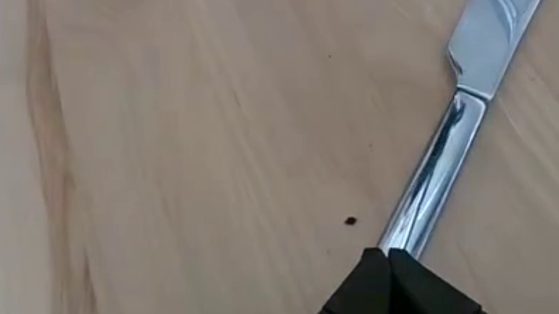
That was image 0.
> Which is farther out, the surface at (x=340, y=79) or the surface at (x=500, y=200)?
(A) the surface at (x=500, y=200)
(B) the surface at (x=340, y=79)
B
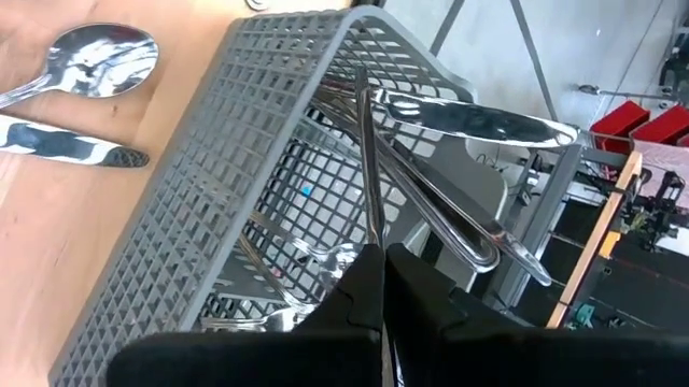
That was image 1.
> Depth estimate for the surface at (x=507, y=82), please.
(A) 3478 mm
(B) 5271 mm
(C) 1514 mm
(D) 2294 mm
D
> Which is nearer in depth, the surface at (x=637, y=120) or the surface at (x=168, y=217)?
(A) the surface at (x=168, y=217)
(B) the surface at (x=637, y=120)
A
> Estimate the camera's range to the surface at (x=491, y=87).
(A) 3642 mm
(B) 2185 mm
B
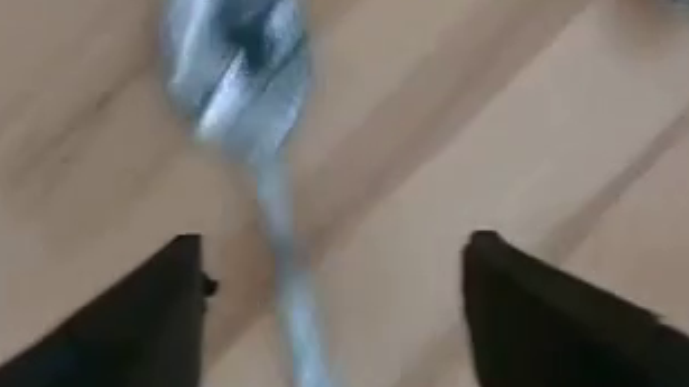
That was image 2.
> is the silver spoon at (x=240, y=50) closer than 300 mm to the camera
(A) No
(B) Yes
B
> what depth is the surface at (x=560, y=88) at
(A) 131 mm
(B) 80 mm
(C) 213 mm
C
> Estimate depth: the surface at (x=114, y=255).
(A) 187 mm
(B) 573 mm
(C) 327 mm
A
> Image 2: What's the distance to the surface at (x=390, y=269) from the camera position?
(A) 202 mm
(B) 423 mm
A
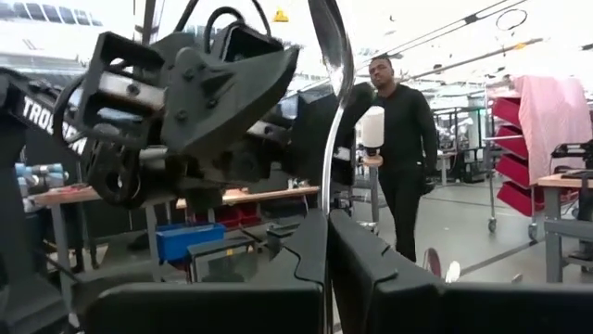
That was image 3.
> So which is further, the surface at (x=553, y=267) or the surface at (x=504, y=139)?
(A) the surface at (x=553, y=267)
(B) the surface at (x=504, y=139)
B
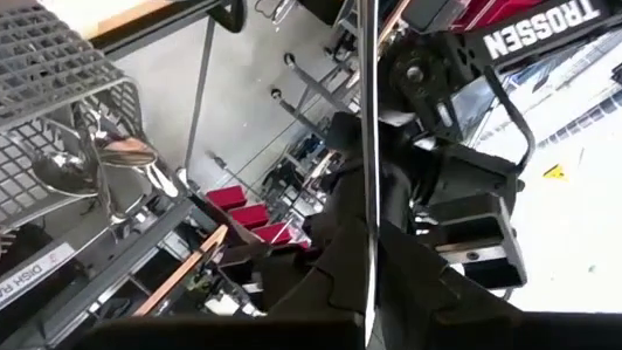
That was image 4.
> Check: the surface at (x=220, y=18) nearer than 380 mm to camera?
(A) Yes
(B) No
B
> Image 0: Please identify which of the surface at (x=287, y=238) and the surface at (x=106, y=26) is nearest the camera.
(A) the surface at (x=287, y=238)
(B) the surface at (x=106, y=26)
A
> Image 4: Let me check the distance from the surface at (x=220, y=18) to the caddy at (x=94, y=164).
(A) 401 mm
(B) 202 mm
A
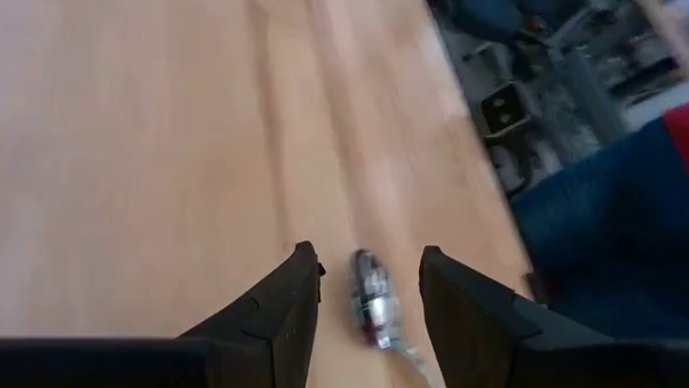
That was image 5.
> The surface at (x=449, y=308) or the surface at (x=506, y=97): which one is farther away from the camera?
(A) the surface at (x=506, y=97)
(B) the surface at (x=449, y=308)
A
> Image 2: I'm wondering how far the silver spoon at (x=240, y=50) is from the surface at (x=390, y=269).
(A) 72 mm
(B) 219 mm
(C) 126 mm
A
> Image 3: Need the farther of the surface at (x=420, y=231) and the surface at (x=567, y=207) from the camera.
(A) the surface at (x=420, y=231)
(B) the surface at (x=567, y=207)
A
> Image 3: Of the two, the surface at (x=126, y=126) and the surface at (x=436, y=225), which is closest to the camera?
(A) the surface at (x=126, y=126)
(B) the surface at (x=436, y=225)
A
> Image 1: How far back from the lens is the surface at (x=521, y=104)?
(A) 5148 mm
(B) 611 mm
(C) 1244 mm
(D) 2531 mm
D
